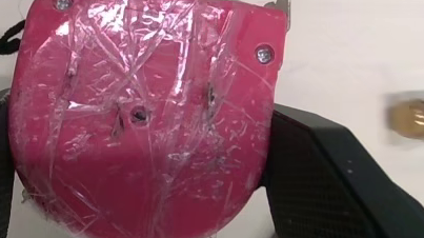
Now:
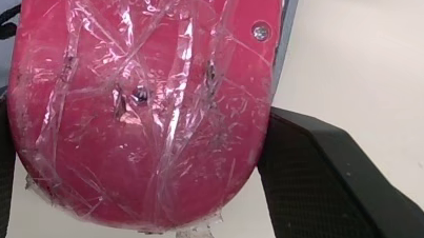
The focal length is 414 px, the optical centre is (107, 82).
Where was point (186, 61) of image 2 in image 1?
moved
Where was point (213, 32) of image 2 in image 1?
moved
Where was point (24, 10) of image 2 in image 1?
moved
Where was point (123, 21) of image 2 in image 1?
moved
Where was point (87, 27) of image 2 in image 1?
moved
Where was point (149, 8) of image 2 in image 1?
moved
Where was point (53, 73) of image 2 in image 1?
moved
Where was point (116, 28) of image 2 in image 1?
moved
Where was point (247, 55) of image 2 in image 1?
moved
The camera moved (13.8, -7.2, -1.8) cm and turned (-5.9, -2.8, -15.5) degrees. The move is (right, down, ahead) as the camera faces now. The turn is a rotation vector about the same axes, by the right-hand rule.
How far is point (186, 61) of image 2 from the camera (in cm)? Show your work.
In image 1: it moved, so can't triangulate
Depth ~ 8.6 cm
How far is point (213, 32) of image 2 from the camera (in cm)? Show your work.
In image 1: it moved, so can't triangulate
Depth ~ 8.8 cm
